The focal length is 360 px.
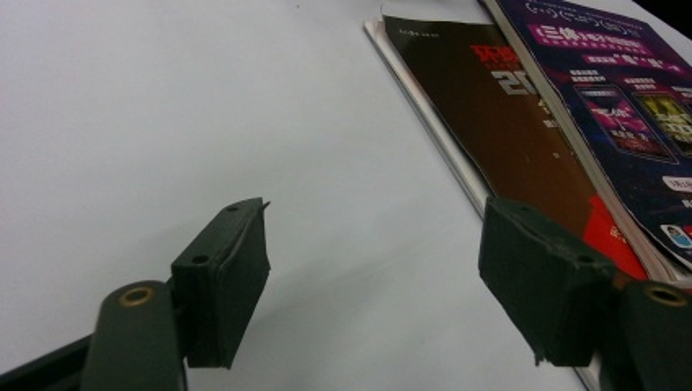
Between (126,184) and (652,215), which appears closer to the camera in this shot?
(126,184)

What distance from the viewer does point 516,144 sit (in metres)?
0.19

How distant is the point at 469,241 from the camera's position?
0.16 meters

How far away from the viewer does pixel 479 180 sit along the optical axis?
171 mm

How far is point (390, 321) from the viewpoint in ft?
0.42

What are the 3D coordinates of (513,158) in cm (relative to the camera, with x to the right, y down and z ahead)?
(8.7, -1.9, 18.4)

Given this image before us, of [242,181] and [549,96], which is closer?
[242,181]

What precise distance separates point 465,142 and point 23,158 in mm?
186

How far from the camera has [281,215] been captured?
0.463 feet

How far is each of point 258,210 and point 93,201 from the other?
0.08 metres

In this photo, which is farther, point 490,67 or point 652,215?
point 490,67

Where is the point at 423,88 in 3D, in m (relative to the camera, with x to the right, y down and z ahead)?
(0.043, -0.060, 0.199)

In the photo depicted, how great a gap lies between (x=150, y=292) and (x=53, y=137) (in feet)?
0.36

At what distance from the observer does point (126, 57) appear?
0.16 meters

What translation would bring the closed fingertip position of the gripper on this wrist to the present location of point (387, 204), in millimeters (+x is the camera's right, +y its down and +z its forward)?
(9, -3, 44)

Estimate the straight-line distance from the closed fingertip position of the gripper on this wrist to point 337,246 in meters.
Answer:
0.03

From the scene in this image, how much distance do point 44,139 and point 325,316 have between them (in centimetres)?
12.4

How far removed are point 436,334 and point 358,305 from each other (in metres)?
0.03

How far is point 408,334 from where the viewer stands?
0.13 meters

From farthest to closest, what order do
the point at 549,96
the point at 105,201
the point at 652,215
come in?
the point at 549,96, the point at 652,215, the point at 105,201

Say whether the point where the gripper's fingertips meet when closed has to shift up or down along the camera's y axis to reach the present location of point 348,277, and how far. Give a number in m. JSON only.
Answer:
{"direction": "down", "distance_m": 0.024}

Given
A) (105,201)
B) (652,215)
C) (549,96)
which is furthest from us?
(549,96)

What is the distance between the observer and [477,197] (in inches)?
6.51

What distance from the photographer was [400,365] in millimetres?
122

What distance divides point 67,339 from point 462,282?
13.6 centimetres

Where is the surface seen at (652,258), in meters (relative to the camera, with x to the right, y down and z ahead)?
(0.136, 0.028, 0.156)

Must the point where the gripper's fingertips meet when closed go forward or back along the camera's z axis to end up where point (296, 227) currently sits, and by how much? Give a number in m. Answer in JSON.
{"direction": "forward", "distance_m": 0.027}
